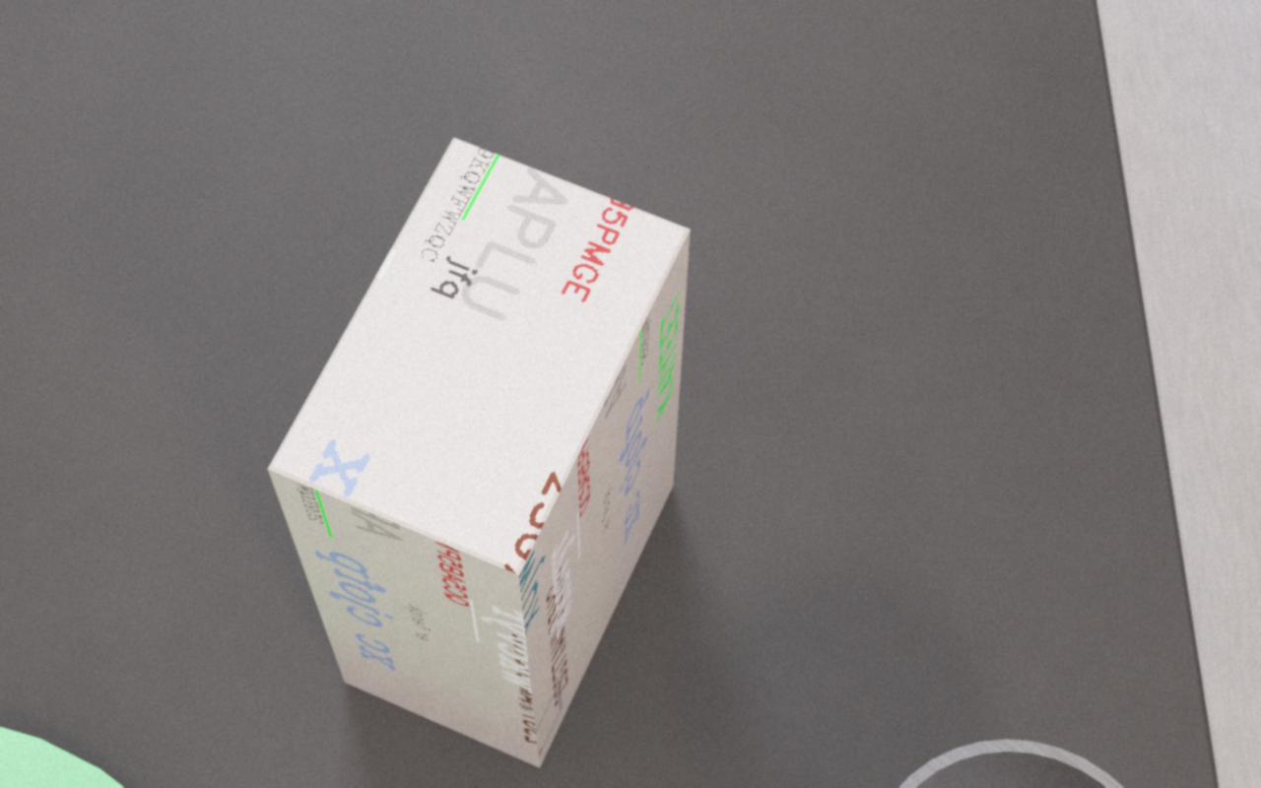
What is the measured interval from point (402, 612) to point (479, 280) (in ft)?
0.298

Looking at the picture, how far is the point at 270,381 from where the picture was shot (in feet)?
2.221

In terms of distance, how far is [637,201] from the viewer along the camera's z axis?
70.6cm

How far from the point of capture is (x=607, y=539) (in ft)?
1.909

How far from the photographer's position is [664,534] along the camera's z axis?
2.153 ft

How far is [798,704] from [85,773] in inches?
8.01

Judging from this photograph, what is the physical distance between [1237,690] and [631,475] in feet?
2.730

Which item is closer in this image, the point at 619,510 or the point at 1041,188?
the point at 619,510

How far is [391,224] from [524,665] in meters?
0.208

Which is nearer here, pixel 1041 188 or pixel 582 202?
pixel 582 202

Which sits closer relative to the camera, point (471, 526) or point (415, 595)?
point (471, 526)

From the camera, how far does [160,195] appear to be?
0.705 metres

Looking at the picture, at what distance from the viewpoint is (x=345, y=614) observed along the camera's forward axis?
57.1 cm

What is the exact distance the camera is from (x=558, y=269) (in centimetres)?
51.5

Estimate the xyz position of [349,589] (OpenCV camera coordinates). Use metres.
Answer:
(-0.071, 0.049, 0.549)

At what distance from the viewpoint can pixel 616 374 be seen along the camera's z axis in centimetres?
50.3

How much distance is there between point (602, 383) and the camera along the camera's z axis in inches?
19.76

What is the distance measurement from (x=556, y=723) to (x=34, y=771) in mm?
146

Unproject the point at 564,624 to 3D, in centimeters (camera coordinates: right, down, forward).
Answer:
(-1.7, 6.0, 57.0)

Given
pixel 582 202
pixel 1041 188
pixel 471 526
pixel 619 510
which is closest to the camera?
pixel 471 526

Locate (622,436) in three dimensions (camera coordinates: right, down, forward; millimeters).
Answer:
(-2, 11, 542)

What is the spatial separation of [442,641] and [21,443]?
0.185 metres

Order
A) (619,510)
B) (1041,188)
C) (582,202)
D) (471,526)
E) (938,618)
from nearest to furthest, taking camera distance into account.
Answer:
(471,526), (582,202), (619,510), (938,618), (1041,188)
